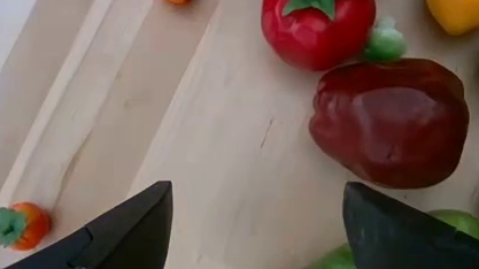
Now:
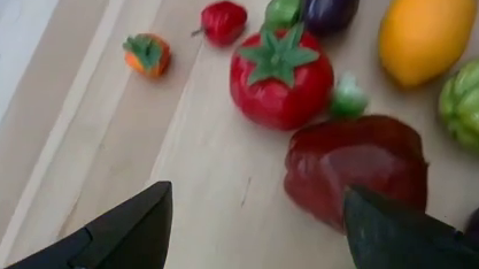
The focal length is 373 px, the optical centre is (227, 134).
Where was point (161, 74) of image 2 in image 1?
[187, 1]
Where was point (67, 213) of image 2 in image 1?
[81, 140]
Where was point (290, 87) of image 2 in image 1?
[329, 19]
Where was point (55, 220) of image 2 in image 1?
[69, 146]
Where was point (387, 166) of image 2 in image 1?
[427, 110]
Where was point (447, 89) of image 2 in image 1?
out of view
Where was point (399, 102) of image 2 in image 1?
[438, 52]
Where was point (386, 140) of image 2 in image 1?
[428, 84]
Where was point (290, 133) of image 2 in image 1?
[319, 74]
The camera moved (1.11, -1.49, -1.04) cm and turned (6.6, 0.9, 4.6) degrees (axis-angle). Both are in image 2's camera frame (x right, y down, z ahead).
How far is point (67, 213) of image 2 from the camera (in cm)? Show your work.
Match in image 1: (81, 140)
Lens distortion: small
With the camera's turn undone = (81, 140) rotated by (-6.6, -0.9, -4.6) degrees = (75, 196)
Disparity in y = 196 - 213 = -17 px
Pixels from centre = 196 - 134 = 62 px
Depth = (focal length · move down - pixels from centre · move ahead) / disparity = (373 · (-1.49) - 62 · (-1.04)) / (-17) = (-555.77 - (-64.48)) / (-17) = -491.29 / (-17) = 28.9 cm
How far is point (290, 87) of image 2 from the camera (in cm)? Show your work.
Match in image 1: (329, 19)
Lens distortion: small
With the camera's turn undone = (329, 19) rotated by (-6.6, -0.9, -4.6) degrees = (312, 58)
Disparity in y = 58 - 87 = -29 px
Pixels from centre = 58 - 134 = -76 px
Depth = (focal length · move down - pixels from centre · move ahead) / disparity = (373 · (-1.49) - (-76) · (-1.04)) / (-29) = (-555.77 - 79.04) / (-29) = -634.81 / (-29) = 21.9 cm
